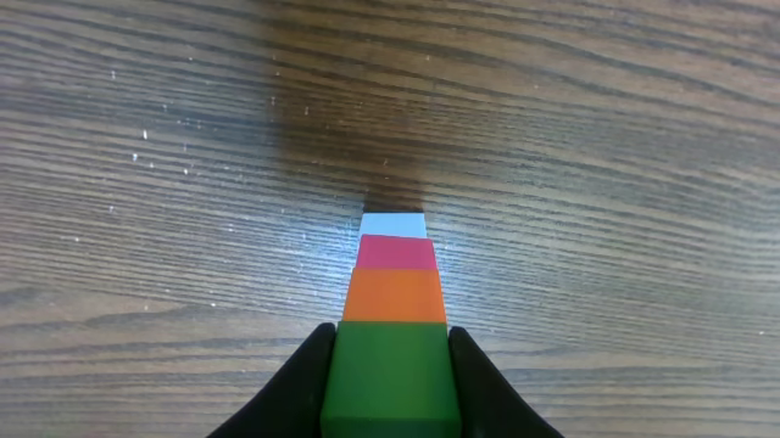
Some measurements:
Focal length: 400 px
The orange cube located at x=394, y=295 lies ahead of the gripper tips, along the gripper axis, by 1.0cm.
The distance separating the green cube located at x=390, y=380 from the fingertips is 2.1cm.
To point right at the orange cube located at x=394, y=295, I need to shift 0.1cm right and 0.8cm up.
